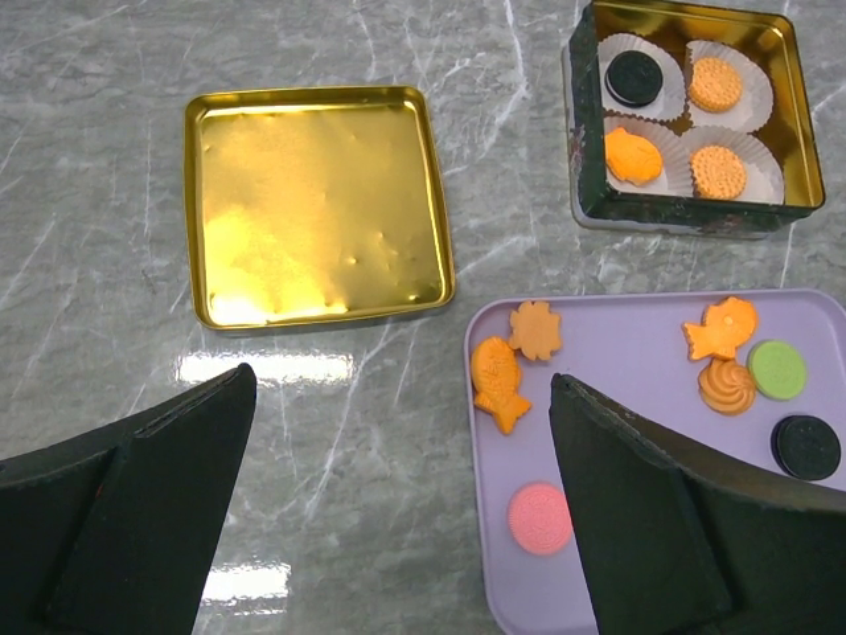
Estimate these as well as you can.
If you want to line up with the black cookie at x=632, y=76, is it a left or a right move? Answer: right
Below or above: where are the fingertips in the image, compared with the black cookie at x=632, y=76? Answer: below
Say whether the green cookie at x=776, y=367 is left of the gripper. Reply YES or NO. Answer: NO
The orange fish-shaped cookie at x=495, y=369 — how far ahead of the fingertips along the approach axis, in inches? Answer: 4.3 inches
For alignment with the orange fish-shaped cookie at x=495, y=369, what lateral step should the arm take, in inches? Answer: right by 2.1 inches
